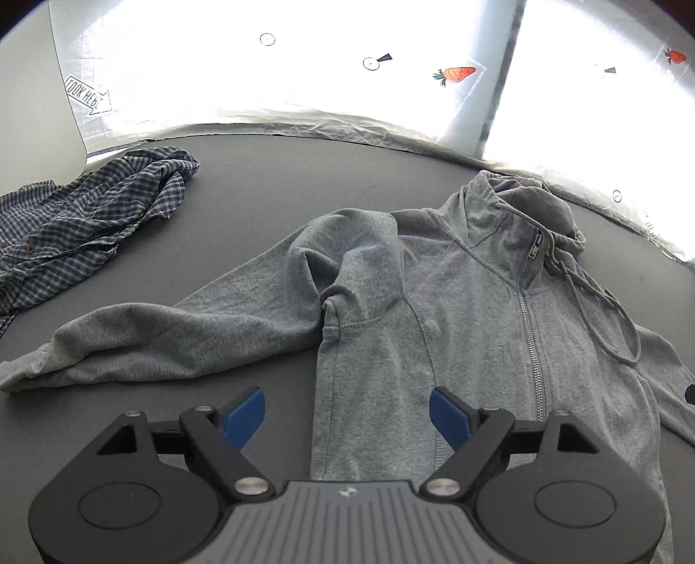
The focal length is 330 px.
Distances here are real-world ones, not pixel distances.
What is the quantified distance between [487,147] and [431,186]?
181mm

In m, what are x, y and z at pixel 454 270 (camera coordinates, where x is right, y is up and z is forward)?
(0.111, 0.047, 0.317)

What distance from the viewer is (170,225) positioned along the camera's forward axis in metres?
0.354

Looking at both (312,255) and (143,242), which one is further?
(143,242)

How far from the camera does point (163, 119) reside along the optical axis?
1.700ft

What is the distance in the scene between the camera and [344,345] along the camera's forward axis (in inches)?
9.58

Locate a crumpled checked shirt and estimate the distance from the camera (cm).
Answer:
(82, 226), 28.3 cm

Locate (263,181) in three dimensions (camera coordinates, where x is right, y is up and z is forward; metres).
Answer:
(-0.118, 0.192, 0.425)

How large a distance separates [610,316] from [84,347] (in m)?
0.560

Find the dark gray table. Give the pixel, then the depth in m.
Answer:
(260, 203), 0.389 m

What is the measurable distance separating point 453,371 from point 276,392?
0.141 m

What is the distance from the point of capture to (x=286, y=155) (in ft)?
1.586

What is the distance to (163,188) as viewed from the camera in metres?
0.338

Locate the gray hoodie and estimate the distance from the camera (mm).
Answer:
(469,329), 271 mm

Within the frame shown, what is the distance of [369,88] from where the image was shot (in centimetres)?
47.5

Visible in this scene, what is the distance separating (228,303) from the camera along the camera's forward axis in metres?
0.285

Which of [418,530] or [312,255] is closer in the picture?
[418,530]

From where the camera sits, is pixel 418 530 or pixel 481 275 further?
pixel 481 275

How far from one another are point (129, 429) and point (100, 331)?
7.71 inches

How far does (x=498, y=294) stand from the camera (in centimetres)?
30.5
